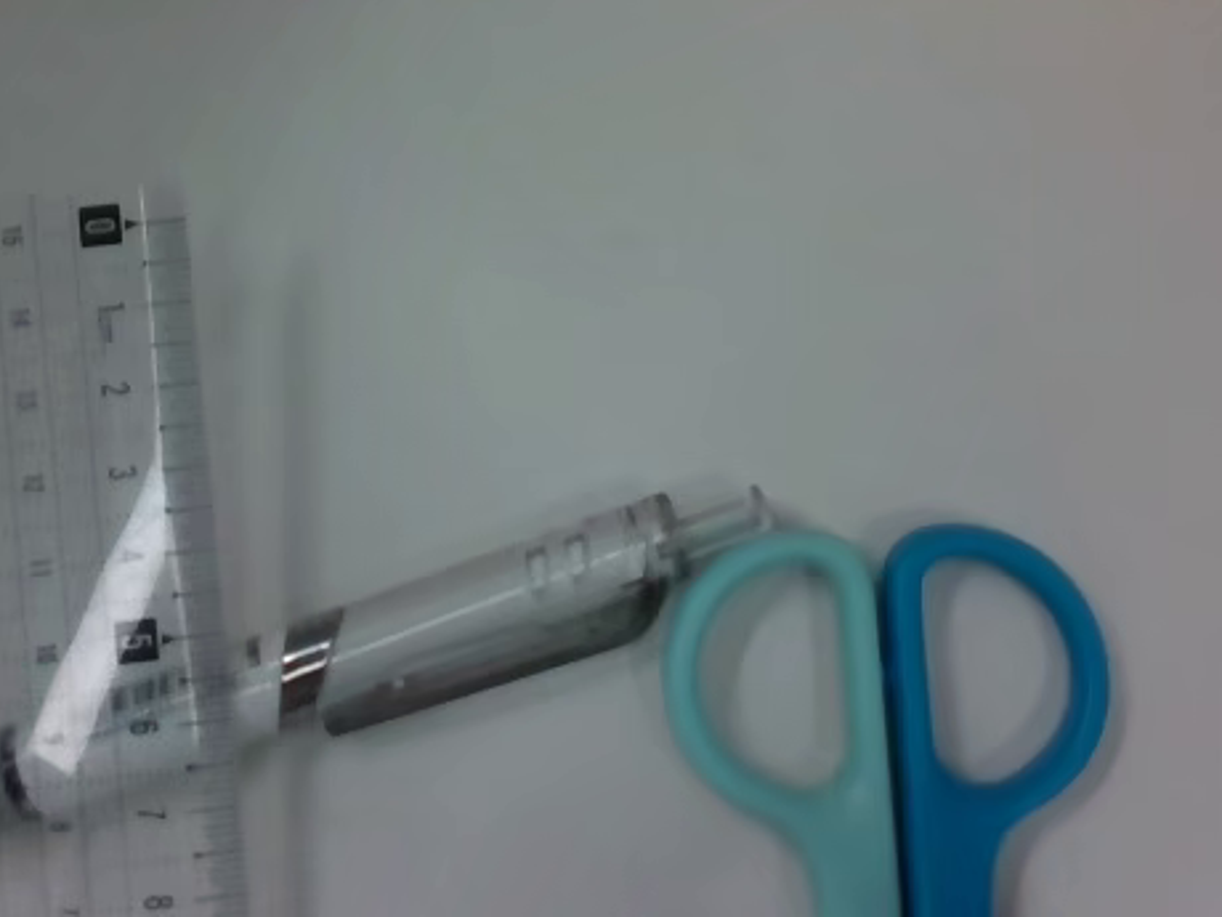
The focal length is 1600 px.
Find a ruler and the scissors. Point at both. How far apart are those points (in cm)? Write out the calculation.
Ruler: pixel (78, 360), depth ≈ 19.7 cm
Scissors: pixel (909, 851), depth ≈ 19.0 cm
Difference in the image plane ≈ 11.5 cm
Depth difference = 19.7 - 19.0 = 0.7 cm
Total distance = √(difference in the image plane² + depth difference²) = √(11.5² + 0.7²) = 11.5 cm
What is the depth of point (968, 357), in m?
0.208
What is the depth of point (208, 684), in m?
0.192
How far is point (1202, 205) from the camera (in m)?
0.211
